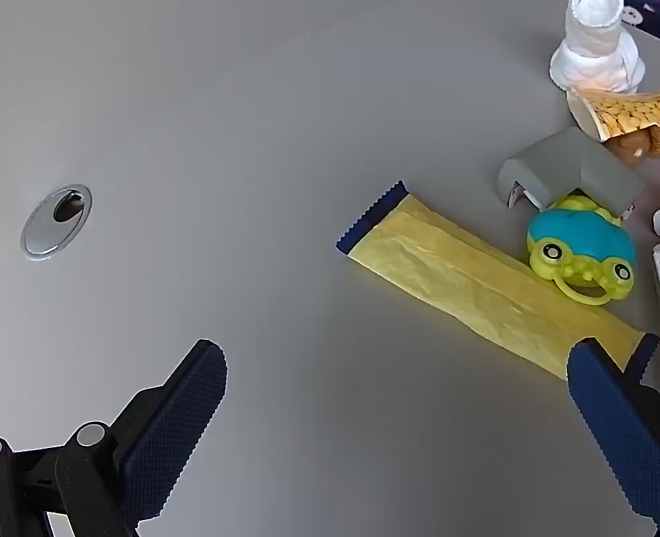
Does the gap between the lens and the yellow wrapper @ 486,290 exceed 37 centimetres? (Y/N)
N
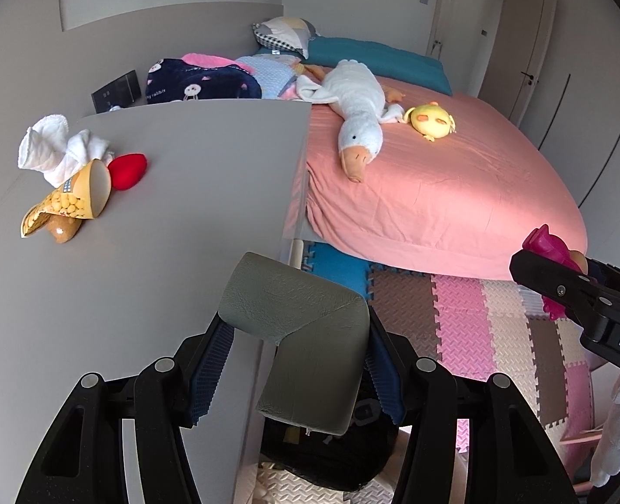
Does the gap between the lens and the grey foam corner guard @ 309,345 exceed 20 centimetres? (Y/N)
N
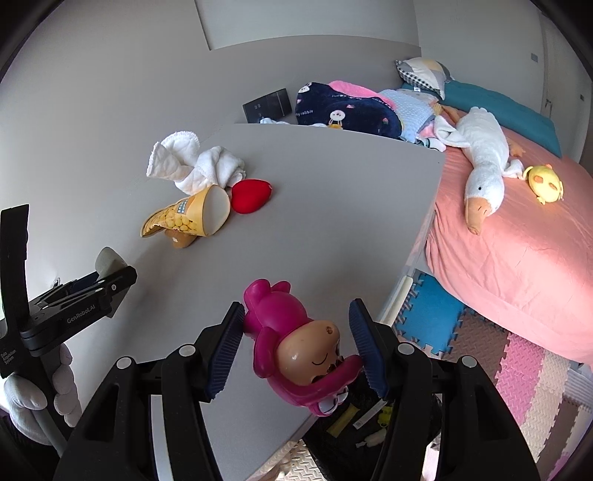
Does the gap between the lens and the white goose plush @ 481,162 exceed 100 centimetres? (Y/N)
N
